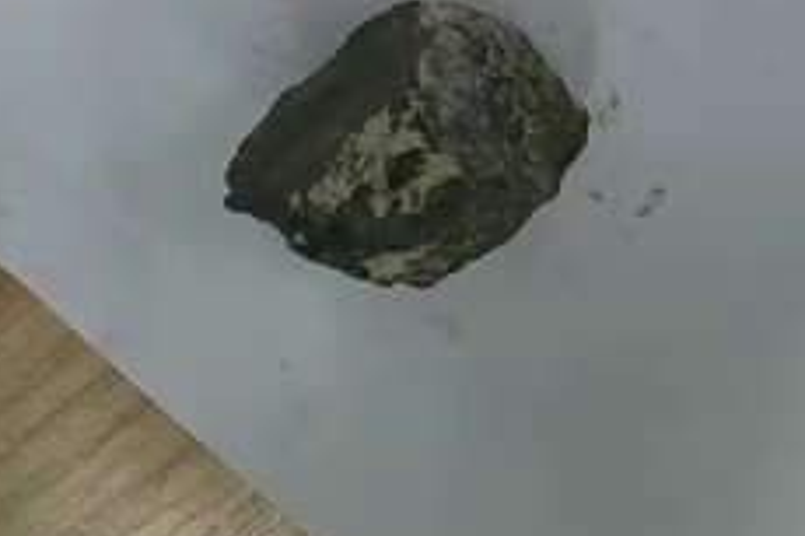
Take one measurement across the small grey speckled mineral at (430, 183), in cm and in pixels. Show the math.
Actual size ~ 1.9 cm
Opposite edges: (328, 65), (488, 250)
Size in the image = sqrt((488 - 328)**2 + (250 - 65)**2) = 245 px
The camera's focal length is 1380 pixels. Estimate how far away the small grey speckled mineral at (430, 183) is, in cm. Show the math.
Distance from the camera = focal length * actual size / size in the image = 1380 * 1.9 / 245 = 10.7 cm
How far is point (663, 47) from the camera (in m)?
0.12
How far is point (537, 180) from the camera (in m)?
0.10
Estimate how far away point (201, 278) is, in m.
0.13
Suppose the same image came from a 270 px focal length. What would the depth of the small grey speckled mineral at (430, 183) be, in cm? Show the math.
Distance from the camera = focal length * actual size / size in the image = 270 * 1.9 / 245 = 2.1 cm
